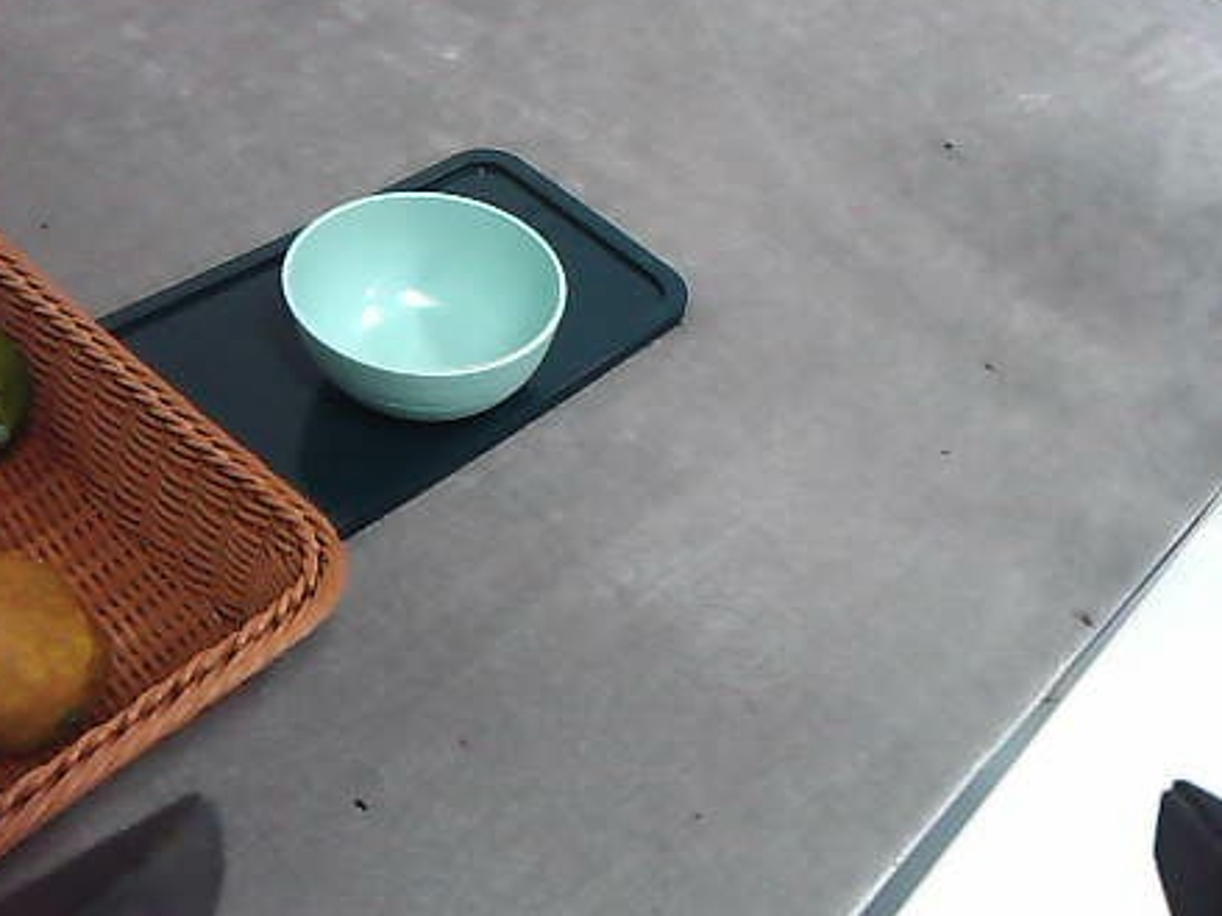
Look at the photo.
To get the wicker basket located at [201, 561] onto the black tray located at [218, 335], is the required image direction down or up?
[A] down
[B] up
B
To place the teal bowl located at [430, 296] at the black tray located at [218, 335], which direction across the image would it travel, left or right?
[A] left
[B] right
A
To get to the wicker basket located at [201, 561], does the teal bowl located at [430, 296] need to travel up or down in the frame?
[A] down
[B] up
A
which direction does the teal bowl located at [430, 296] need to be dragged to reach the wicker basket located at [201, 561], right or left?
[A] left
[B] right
A
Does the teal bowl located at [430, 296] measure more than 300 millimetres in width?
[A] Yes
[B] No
B
